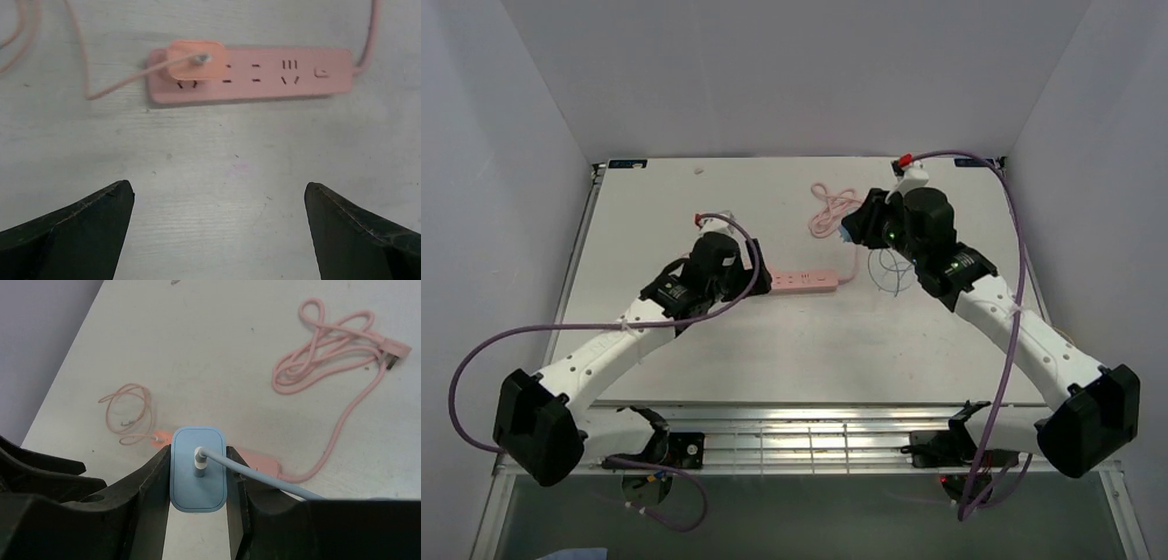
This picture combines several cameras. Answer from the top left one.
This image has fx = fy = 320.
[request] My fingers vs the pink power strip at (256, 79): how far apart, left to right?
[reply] Just about 1.1 inches to the right.
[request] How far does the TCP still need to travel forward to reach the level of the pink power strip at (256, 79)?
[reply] It's 6.0 inches.
